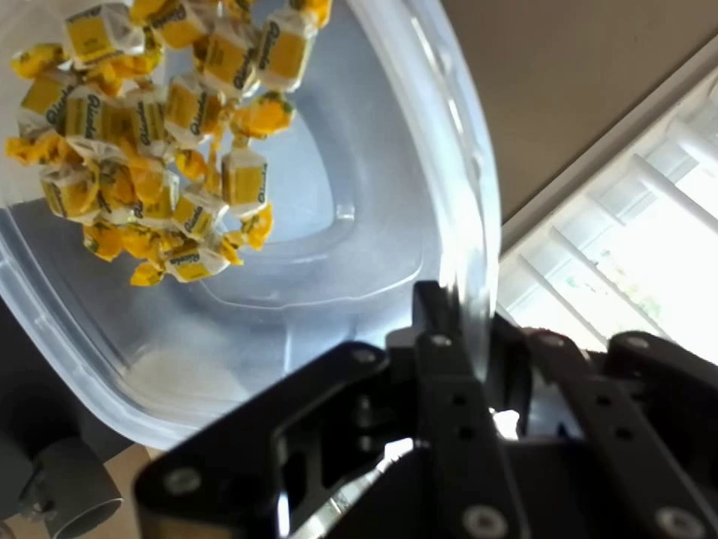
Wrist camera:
* **the spot at pixel (421, 385) camera distance:** 10.6 cm.
* **range the spot at pixel (496, 511) to the spot at pixel (444, 108):** 9.5 cm.
* **deeper object, the spot at pixel (550, 506) vs the spot at pixel (680, 394):** The spot at pixel (680, 394).
* **distance from camera to the spot at pixel (496, 511):** 7.2 cm.
* **camera-to-spot at pixel (197, 513) distance:** 8.1 cm.
* **the spot at pixel (444, 108) depth (from camera):** 13.5 cm.
* **range the spot at pixel (421, 385) to the spot at pixel (516, 504):** 3.4 cm.
* **the spot at pixel (516, 504) camera distance:** 7.4 cm.
